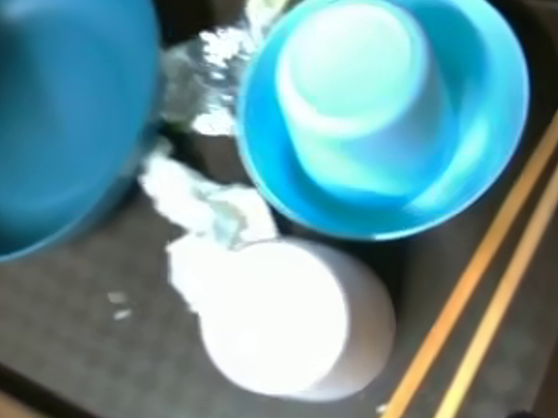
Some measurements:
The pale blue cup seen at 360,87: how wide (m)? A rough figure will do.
0.06 m
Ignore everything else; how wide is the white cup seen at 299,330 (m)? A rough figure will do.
0.06 m
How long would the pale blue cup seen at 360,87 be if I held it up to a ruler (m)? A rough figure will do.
0.09 m
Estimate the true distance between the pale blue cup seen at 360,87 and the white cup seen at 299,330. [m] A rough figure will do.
0.09 m
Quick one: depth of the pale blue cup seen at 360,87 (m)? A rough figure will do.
0.21 m
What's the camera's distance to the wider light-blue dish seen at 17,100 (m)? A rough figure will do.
0.39 m
